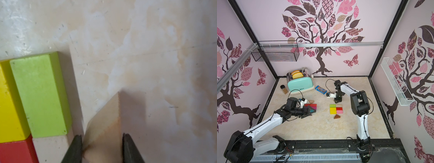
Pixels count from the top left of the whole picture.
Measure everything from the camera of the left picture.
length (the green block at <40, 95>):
6 centimetres
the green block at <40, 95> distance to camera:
10 centimetres
